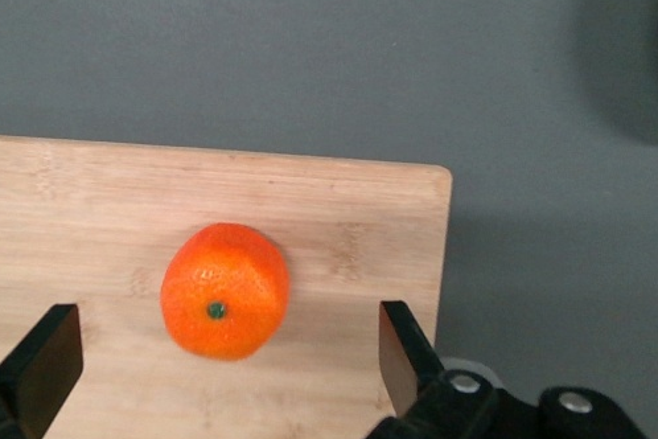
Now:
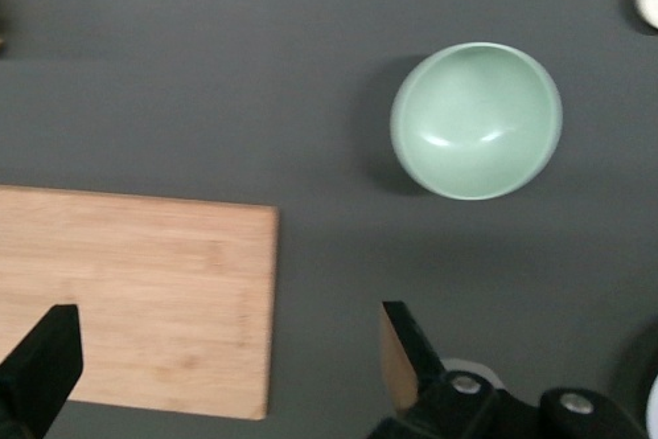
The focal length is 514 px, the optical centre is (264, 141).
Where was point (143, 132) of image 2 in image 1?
[226, 41]
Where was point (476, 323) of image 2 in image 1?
out of view
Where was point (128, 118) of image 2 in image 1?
[202, 16]
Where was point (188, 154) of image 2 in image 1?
[302, 77]
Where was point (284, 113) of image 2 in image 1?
[468, 7]
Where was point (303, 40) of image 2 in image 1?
out of view
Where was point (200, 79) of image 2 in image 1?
out of view
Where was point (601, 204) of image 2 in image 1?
out of view
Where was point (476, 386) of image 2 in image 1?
on the gripper
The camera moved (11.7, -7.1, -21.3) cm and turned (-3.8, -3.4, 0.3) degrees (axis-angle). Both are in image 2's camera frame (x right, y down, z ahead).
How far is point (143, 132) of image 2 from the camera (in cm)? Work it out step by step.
Same point in image 1: (226, 41)
Lens distortion: small
With the camera's turn undone = (226, 41) rotated by (3.8, 3.4, -0.3) degrees = (256, 6)
Disparity in y = 6 − 132 = -126 px
Pixels from centre = 6 − 141 = -135 px
Depth = (focal length × move down − pixels from centre × move ahead) ÷ disparity = (514 × (-7.1) − (-135) × (-21.3)) ÷ (-126) = (-3649.4 − 2875.5) ÷ (-126) = -6524.9 ÷ (-126) = 51.8 cm
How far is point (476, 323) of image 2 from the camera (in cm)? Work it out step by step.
Same point in image 1: out of view, so can't triangulate
Depth by eye ≈ 52.1 cm
